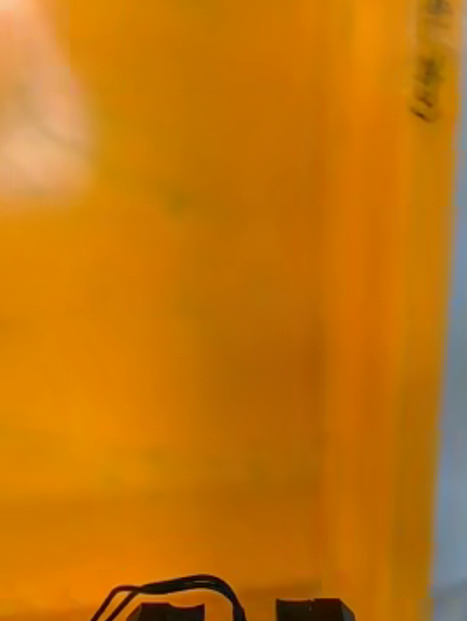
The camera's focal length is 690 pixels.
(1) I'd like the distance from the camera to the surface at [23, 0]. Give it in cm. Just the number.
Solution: 22
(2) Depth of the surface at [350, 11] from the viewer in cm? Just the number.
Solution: 22
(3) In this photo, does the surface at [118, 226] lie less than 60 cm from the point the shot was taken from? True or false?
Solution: True.
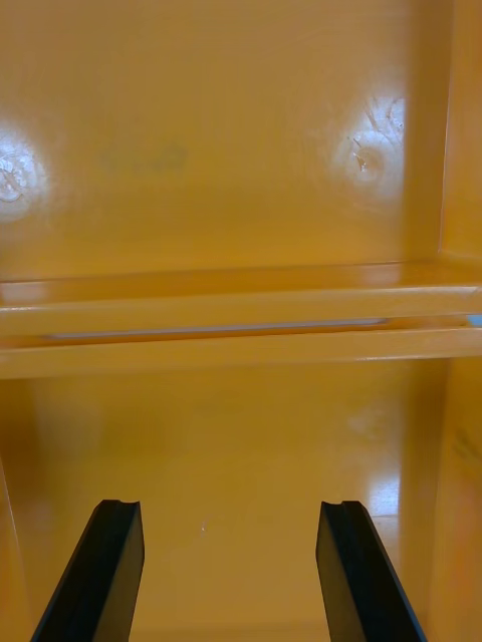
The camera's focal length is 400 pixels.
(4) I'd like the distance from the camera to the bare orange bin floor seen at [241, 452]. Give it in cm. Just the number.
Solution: 27
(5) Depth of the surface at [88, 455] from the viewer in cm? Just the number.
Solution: 26
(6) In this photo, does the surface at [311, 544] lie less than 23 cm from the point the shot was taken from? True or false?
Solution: False.
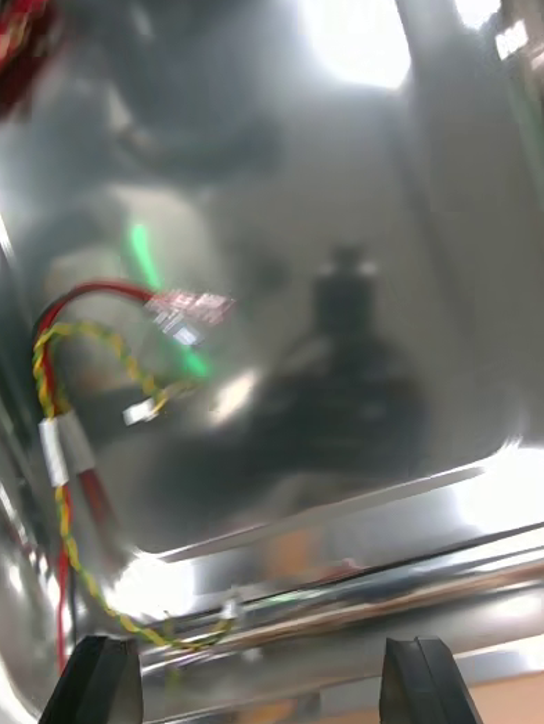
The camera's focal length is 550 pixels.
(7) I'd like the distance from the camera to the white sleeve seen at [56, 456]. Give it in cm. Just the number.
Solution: 20
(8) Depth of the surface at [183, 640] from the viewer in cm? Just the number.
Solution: 20
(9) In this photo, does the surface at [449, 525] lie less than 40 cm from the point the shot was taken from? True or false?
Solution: True.
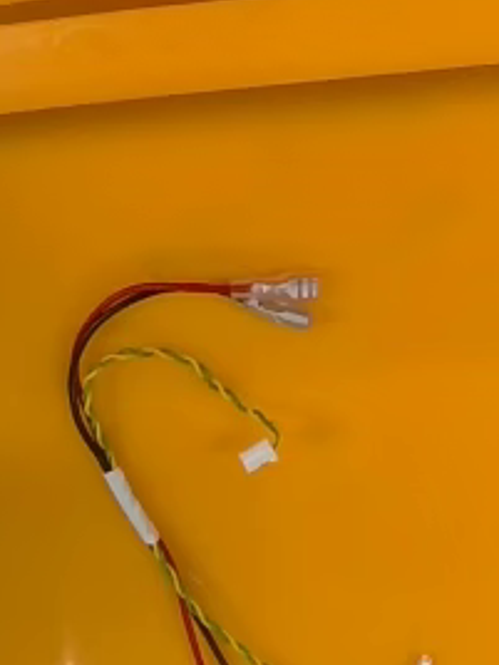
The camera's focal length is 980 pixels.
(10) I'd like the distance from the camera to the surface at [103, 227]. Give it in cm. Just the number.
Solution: 25
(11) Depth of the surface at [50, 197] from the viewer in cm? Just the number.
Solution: 25
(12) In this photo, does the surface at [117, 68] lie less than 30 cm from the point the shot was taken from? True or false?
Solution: True.
